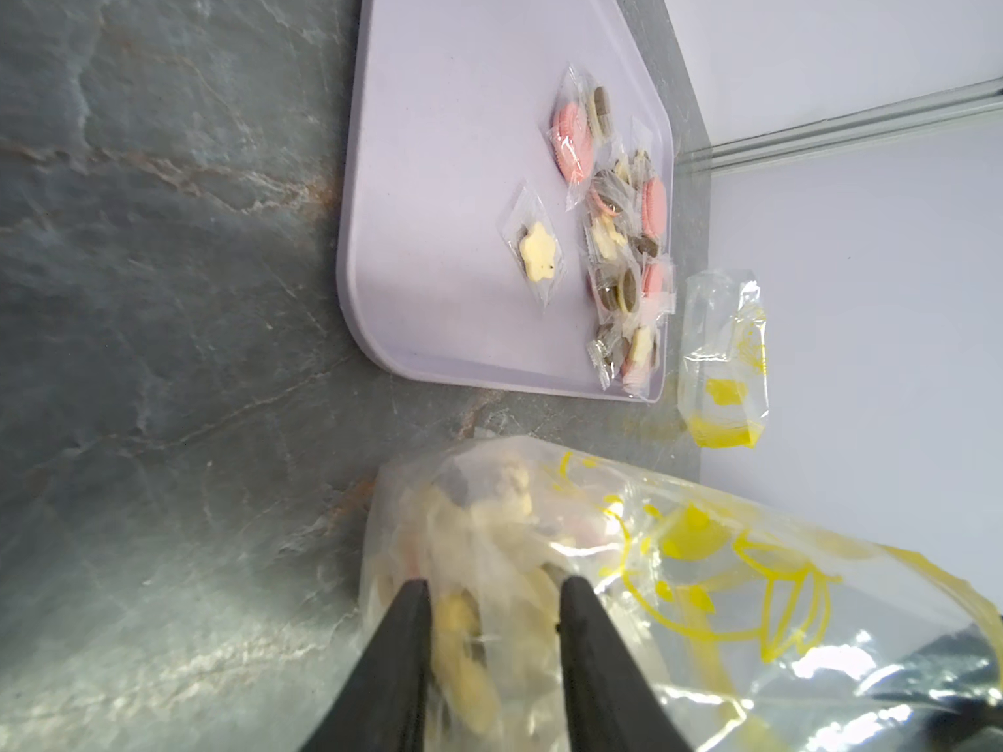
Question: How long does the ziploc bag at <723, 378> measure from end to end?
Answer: 19.6 cm

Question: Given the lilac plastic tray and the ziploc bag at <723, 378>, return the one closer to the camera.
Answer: The lilac plastic tray

